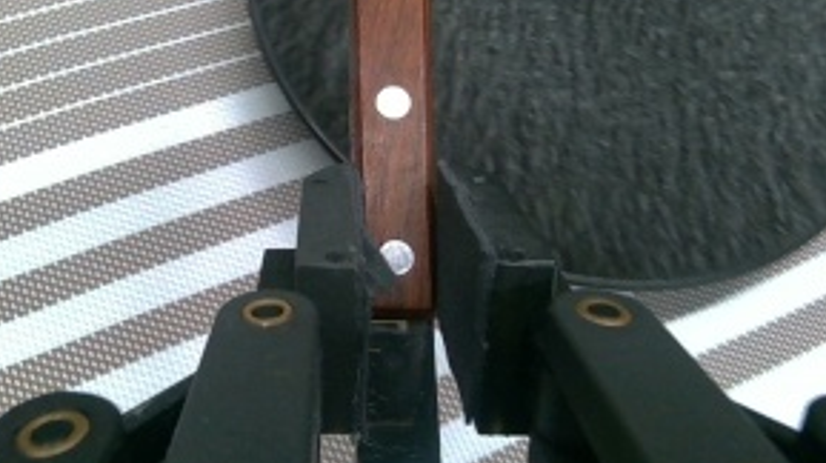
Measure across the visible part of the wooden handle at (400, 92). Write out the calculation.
True size ≈ 1.2 cm
Opposite edges: (352, 93), (429, 92)
Size in the image = sqrt((429 - 352)^2 + (93 - 92)^2) = 77 px
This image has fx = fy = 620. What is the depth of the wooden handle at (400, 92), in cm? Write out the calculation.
Distance from the camera = focal length * true size / size in the image = 620 * 1.2 / 77 = 9.7 cm
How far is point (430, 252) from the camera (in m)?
0.094
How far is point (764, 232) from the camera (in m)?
0.171
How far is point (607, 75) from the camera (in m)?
0.201
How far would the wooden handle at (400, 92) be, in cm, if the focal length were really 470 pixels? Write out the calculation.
Distance from the camera = focal length * true size / size in the image = 470 * 1.2 / 77 = 7.3 cm
